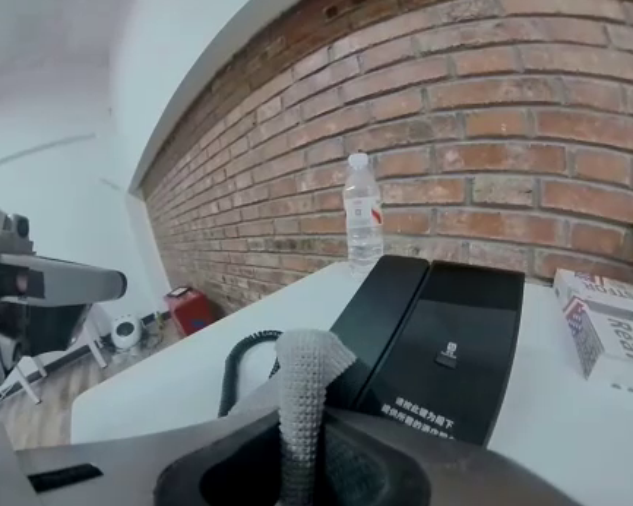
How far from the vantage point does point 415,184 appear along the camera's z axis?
43.1 centimetres

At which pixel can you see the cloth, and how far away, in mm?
(301,405), 71 mm

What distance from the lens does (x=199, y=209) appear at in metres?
1.081

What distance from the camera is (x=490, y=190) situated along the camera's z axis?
13.56 inches

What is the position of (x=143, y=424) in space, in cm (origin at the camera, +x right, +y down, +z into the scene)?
(-16.5, 15.7, 13.3)

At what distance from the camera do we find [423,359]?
0.368 feet

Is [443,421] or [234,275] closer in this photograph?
[443,421]

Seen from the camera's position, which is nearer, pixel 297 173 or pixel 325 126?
pixel 325 126

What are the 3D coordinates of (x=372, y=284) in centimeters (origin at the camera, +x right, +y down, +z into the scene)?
(4.7, 2.6, 18.3)

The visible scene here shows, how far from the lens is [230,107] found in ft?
2.373

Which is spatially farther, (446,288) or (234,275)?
(234,275)

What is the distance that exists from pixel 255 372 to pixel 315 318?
0.422 ft

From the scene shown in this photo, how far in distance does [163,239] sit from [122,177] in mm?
892

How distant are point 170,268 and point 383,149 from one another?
2.121 m

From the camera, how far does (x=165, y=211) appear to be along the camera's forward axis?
4.928ft

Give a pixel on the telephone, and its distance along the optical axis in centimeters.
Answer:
[450,340], 11.4 centimeters

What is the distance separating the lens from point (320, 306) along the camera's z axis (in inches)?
13.64

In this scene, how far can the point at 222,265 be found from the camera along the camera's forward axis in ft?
3.492

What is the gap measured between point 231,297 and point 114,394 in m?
0.963
